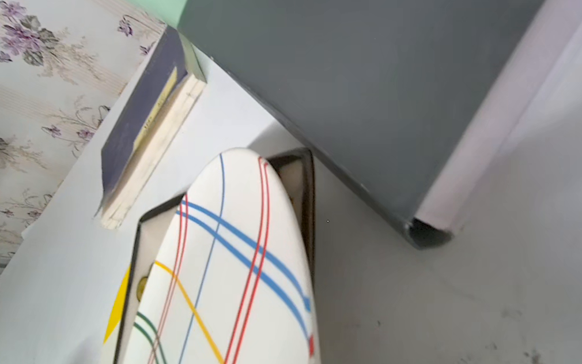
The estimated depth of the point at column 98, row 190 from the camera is 19.4 in.
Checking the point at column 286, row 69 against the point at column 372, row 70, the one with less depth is the point at column 372, row 70.
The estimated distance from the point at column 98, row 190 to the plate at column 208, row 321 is 14.8 in.
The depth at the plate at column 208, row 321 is 7.0 in.
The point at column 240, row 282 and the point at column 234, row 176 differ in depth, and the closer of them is the point at column 240, row 282.
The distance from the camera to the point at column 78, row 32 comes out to 20.0 in.
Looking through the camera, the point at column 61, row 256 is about 21.2 in away.
